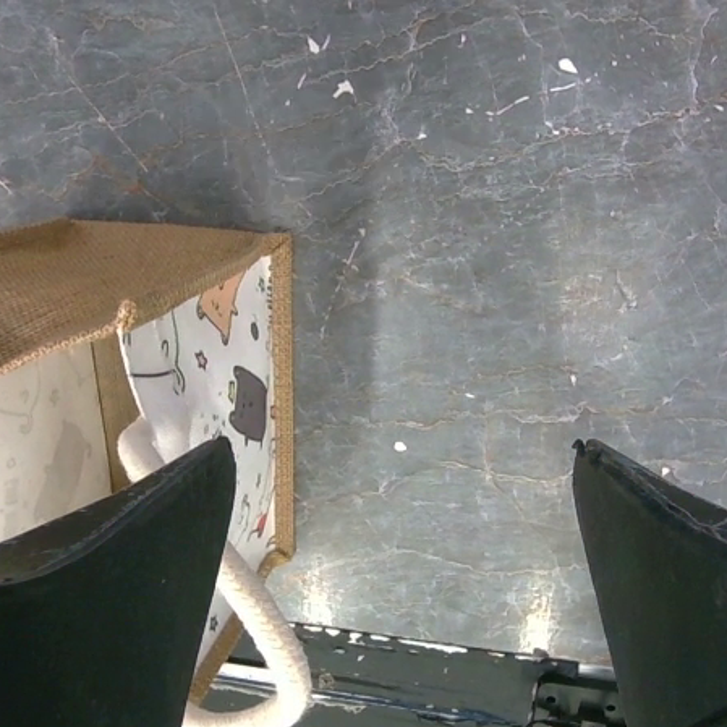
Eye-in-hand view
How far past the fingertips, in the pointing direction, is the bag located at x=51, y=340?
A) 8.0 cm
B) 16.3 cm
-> A
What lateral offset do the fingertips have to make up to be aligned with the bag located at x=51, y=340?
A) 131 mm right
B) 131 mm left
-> B
